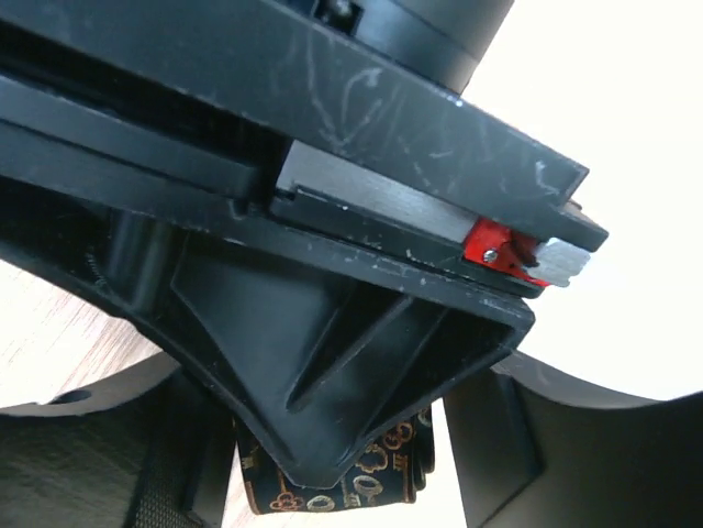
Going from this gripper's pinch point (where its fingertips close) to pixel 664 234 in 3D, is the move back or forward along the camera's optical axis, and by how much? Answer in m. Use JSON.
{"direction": "forward", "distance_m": 0.026}

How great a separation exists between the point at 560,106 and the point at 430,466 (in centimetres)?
14.2

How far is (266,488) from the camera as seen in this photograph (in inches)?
4.54

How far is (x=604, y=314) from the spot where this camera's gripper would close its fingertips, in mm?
107

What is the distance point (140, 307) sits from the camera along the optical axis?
0.211 feet

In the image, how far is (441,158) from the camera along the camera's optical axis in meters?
0.047

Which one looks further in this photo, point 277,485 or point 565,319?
point 565,319

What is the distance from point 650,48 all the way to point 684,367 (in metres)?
0.131

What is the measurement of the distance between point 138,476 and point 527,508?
0.067 metres

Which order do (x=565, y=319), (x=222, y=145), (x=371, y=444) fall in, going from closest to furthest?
(x=222, y=145)
(x=371, y=444)
(x=565, y=319)

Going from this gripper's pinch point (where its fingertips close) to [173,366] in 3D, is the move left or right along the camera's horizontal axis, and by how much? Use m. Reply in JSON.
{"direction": "left", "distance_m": 0.035}

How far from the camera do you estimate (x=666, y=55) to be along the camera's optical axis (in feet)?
0.571

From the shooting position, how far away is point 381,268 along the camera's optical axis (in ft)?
0.200

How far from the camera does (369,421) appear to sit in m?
0.101

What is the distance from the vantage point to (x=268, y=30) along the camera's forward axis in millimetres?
37

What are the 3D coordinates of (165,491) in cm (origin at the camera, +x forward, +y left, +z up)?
(7.8, 3.4, -4.1)

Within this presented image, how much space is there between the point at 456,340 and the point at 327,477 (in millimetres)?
54

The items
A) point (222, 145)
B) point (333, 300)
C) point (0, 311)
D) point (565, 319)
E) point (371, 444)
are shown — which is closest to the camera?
point (222, 145)

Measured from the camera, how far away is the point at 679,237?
0.176m

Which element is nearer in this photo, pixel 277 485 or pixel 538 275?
pixel 538 275

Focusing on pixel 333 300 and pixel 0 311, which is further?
pixel 0 311

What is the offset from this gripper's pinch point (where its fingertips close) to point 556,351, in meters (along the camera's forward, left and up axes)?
(0.020, -0.084, -0.015)

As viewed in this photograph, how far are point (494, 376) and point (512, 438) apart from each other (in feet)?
0.043

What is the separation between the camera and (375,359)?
91 millimetres

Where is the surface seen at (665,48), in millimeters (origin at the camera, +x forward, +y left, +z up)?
(174, -127, 89)

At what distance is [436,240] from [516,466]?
4.7cm

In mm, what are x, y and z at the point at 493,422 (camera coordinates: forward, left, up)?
(90, -30, -33)
